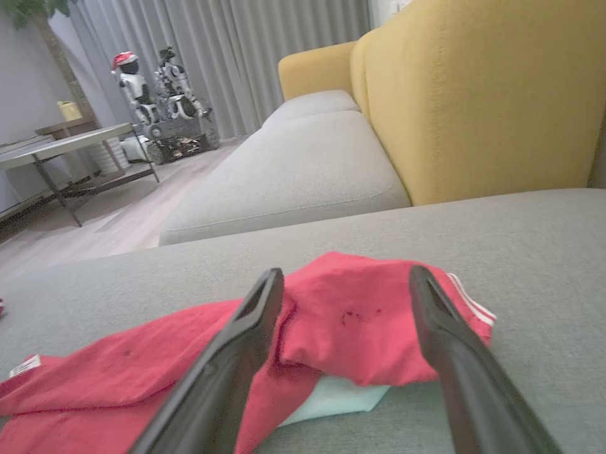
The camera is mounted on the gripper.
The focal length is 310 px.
> In terms of depth, which comes first from the camera: the low table at (57, 147) or the point at (117, 143)?
The low table at (57, 147)
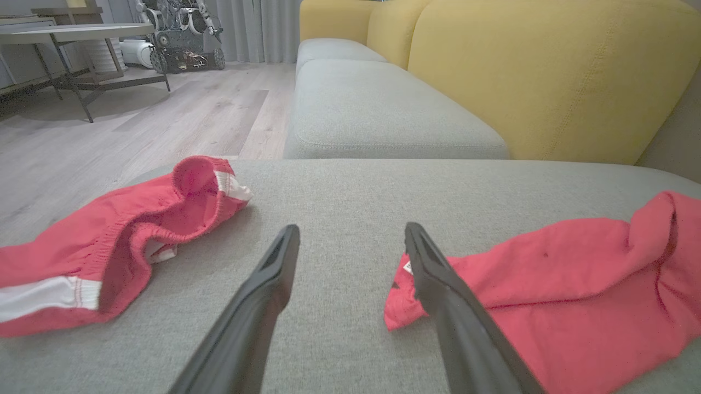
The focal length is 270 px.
> In terms of depth, which comes first from the camera: the point at (477, 199) or the yellow backrest at (548, 82)?
The point at (477, 199)
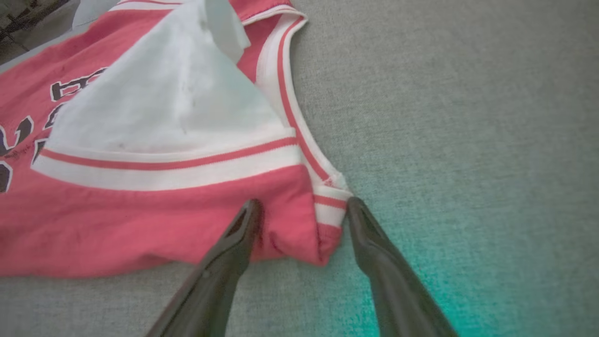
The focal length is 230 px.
> In terms of depth, which comes first from the camera: the garment at (140, 210) or the point at (221, 246)?
The point at (221, 246)
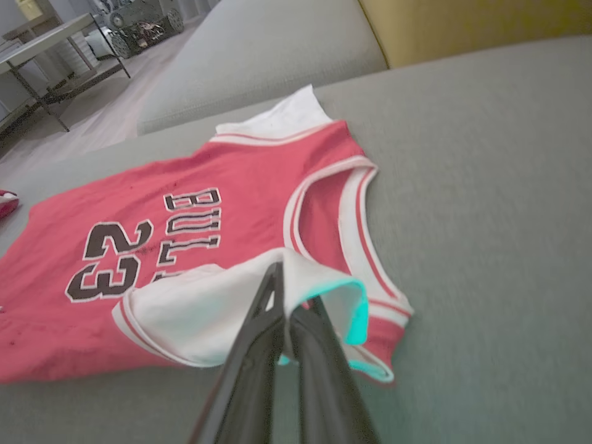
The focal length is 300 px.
> In terms of depth, which comes first from the camera: the point at (282, 413) or the low table at (43, 44)?
The point at (282, 413)
